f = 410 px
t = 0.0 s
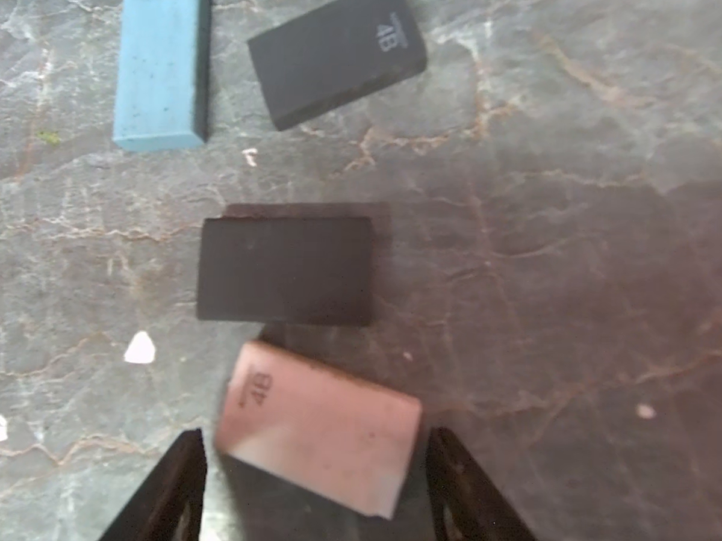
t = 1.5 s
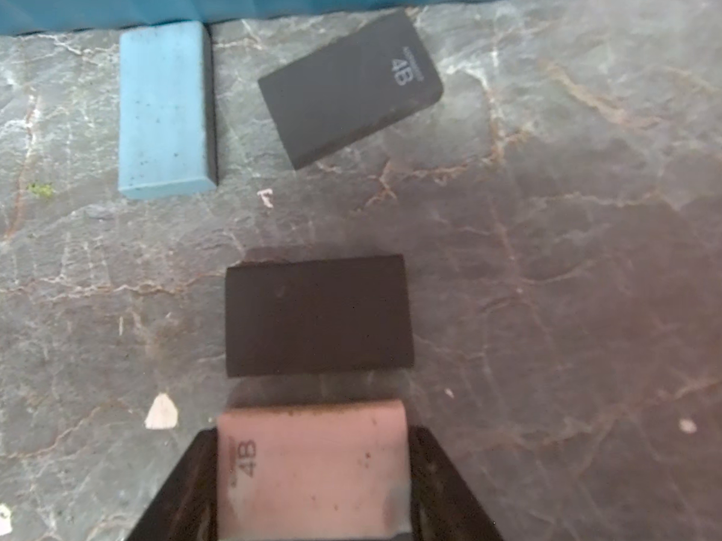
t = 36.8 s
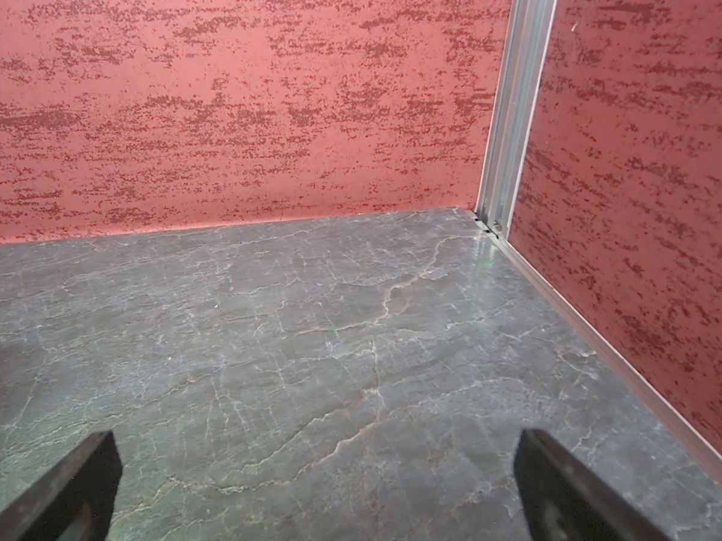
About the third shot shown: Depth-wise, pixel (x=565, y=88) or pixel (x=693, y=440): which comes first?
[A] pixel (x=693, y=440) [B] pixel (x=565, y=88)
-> [A] pixel (x=693, y=440)
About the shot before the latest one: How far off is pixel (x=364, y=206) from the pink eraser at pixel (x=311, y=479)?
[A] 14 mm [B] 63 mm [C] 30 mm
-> [B] 63 mm
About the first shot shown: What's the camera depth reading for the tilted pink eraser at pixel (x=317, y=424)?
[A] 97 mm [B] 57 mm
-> [A] 97 mm
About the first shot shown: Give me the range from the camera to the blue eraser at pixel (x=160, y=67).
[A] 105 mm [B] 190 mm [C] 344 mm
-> [A] 105 mm
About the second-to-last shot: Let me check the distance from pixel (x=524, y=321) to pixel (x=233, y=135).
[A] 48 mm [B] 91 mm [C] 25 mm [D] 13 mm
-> [B] 91 mm
